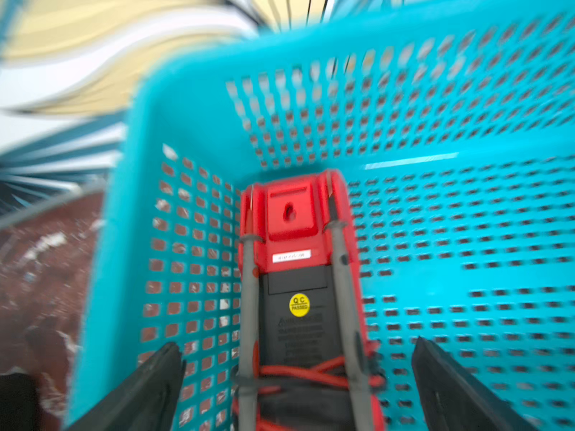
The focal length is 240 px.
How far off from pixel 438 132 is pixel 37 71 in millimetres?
312

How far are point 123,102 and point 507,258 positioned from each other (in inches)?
13.56

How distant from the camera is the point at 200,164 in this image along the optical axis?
17.4 centimetres

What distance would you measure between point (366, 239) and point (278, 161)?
9.6cm

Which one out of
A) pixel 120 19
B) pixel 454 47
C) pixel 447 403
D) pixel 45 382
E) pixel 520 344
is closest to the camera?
pixel 447 403

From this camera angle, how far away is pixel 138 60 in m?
0.206

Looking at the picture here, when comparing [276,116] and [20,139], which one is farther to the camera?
[20,139]

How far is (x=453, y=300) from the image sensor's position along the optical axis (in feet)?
0.552

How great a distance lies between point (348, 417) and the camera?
0.378 feet

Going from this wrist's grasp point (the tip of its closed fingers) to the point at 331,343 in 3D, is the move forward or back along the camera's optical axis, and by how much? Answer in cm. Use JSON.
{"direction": "forward", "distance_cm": 3.7}

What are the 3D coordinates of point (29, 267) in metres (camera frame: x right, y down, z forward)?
(-0.269, 0.051, 0.265)

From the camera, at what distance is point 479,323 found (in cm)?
16.4

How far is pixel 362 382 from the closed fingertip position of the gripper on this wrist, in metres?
0.045

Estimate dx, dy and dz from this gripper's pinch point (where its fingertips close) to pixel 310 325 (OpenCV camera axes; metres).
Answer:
(0.009, 0.009, 0.044)

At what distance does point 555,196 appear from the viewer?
0.569ft

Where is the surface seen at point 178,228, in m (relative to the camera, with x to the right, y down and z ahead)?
(-0.065, 0.007, 0.149)

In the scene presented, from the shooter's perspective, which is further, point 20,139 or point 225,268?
point 20,139

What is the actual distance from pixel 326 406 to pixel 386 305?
83mm

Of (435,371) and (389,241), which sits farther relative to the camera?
(389,241)

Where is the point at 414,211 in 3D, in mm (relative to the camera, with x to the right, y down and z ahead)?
(105, -3, 194)

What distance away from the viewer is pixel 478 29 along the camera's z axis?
0.407 feet

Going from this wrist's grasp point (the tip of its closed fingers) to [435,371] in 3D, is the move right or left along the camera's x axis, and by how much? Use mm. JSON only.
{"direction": "right", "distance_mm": 44}

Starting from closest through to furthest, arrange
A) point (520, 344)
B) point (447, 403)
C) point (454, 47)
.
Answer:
1. point (447, 403)
2. point (454, 47)
3. point (520, 344)

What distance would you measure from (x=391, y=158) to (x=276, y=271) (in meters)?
0.134

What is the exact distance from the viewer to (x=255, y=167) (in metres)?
0.212

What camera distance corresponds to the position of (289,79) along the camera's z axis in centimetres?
14.9
